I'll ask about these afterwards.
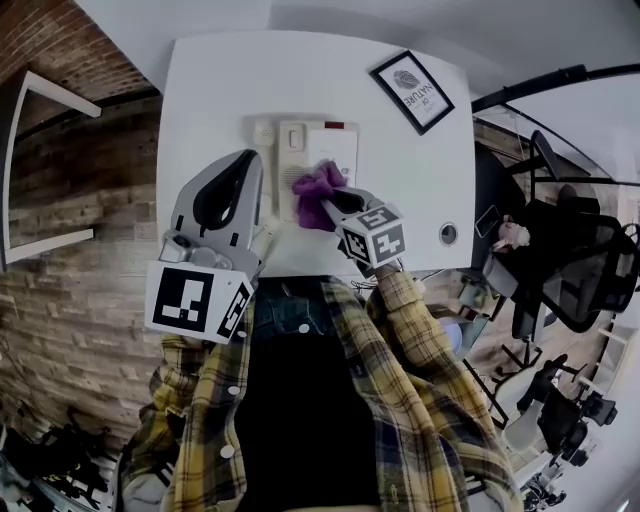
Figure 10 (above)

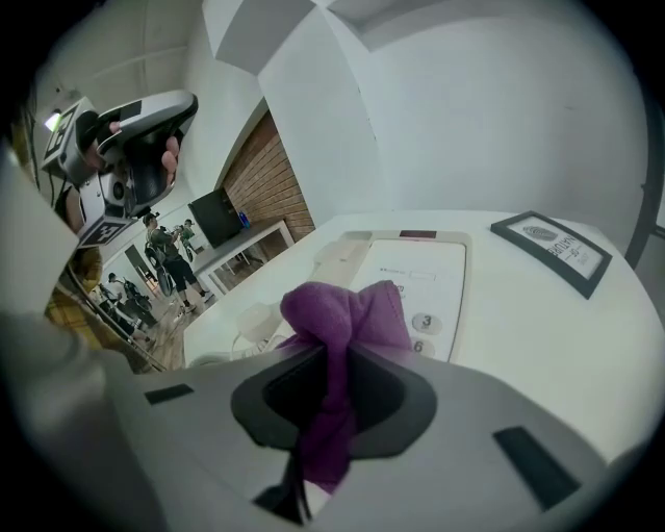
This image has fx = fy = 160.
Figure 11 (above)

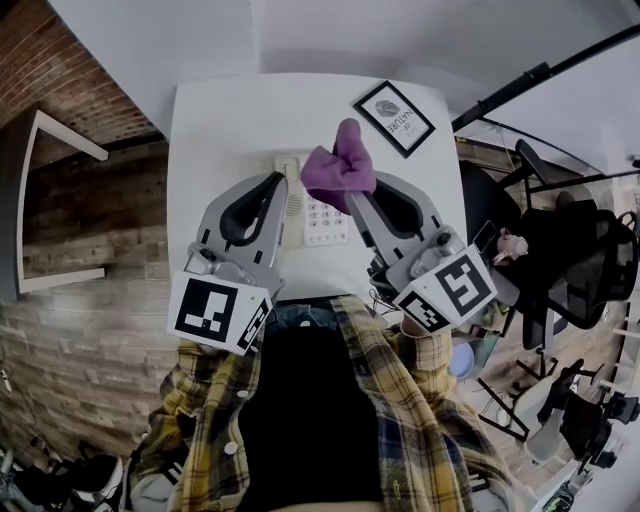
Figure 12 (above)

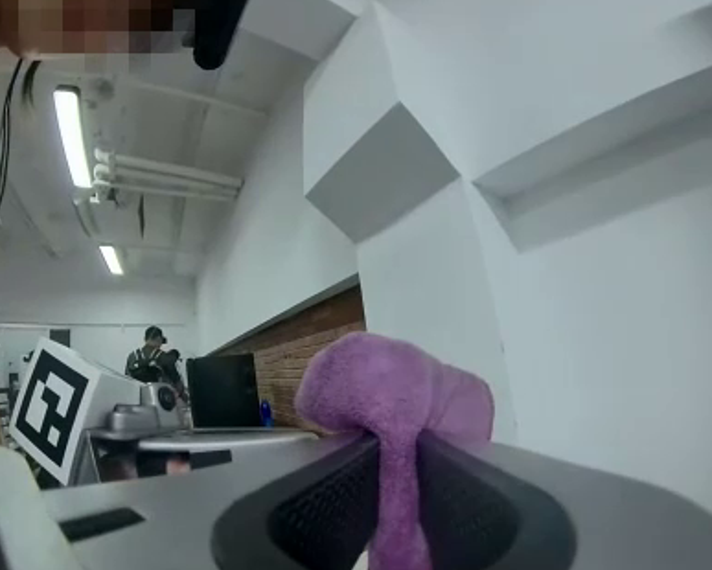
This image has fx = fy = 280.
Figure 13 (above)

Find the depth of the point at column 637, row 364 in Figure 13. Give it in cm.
The camera is 36.9 centimetres from the point at column 637, row 364 in Figure 13.

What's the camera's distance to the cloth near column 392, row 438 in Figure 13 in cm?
It's 9.6 centimetres away.

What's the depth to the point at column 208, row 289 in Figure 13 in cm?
Approximately 366.8 centimetres.

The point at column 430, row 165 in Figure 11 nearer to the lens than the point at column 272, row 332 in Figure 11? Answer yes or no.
No

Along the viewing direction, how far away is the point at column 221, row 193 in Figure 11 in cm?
Estimated at 131.1 centimetres.

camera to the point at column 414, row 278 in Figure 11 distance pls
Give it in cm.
About 12.5 centimetres from the camera.

